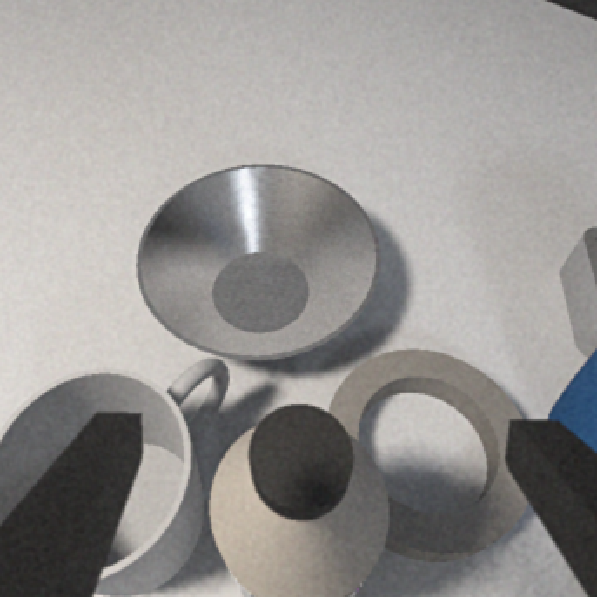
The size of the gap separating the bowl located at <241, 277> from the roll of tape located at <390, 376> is 2.8 cm.
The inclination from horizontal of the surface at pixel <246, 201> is 49°.
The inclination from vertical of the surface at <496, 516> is 90°.
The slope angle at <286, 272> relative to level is 0°.
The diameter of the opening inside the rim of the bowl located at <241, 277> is 15.0 cm.
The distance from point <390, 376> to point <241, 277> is 12.9 cm.
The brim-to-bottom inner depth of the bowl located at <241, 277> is 4.8 cm.
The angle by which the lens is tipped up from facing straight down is 33°.
